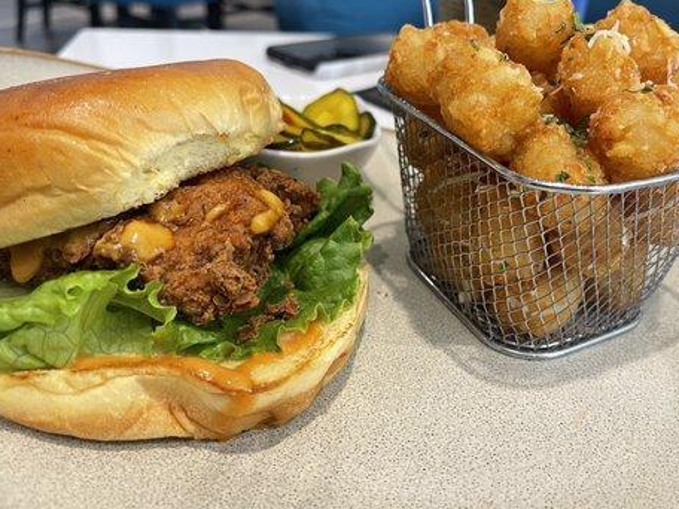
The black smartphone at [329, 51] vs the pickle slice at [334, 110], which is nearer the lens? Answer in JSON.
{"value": "pickle slice"}
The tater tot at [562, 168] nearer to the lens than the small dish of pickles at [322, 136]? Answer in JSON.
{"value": true}
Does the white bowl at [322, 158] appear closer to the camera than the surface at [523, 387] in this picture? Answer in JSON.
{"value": false}
